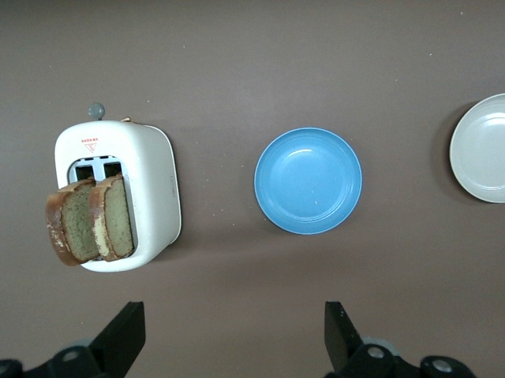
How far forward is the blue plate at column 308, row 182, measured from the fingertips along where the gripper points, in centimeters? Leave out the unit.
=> 42.1
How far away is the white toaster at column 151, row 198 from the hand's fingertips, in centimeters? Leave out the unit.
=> 32.5
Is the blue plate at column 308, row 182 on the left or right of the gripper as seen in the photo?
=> right
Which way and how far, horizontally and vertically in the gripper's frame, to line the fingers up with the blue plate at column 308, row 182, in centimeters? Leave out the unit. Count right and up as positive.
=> 11.2, 4.5
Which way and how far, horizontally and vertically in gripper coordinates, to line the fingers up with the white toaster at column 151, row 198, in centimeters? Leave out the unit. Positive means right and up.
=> -14.4, 2.9
